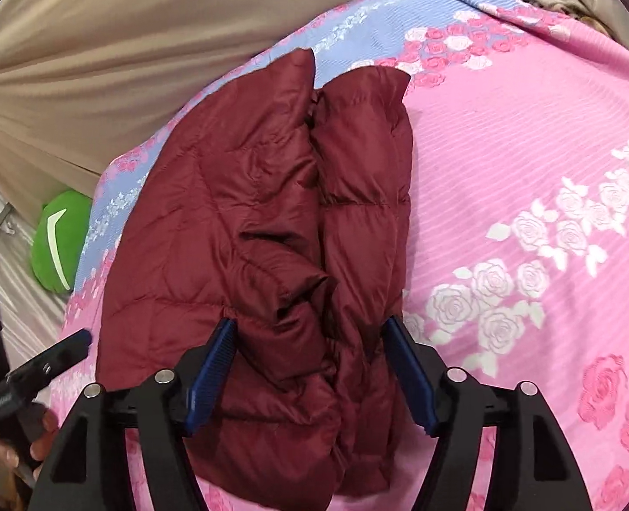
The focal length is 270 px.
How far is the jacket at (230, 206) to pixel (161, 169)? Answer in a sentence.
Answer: Between the jacket at (230, 206) and pixel (161, 169), the distance is 9.3 cm.
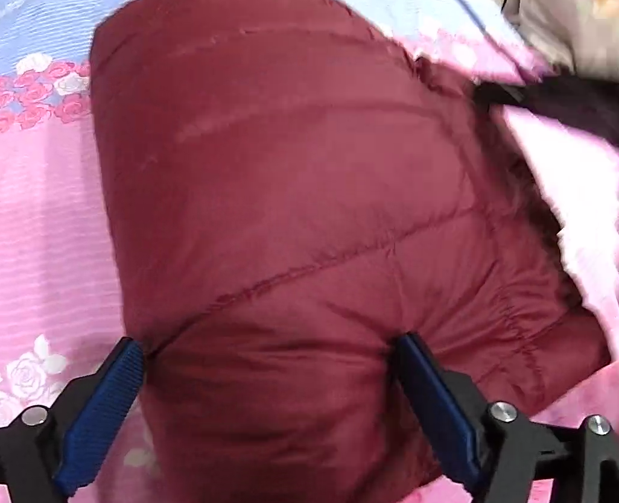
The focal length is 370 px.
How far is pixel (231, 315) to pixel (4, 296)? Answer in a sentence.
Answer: Between pixel (231, 315) and pixel (4, 296), the distance is 13.8 cm.
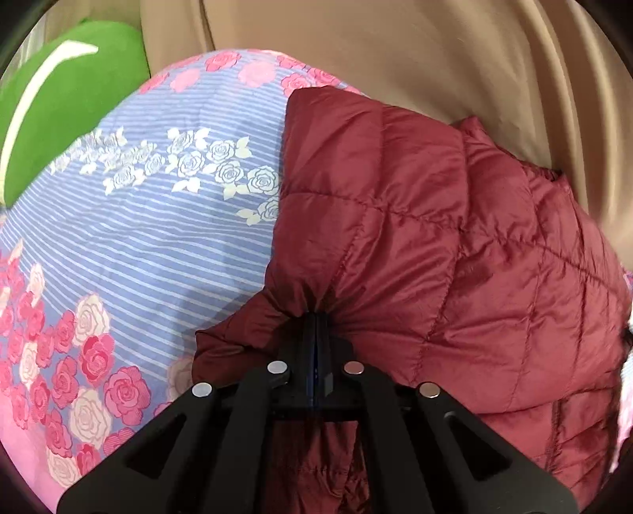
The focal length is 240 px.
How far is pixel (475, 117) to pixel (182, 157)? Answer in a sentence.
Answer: Between pixel (475, 117) and pixel (182, 157), the distance is 28.3 cm.
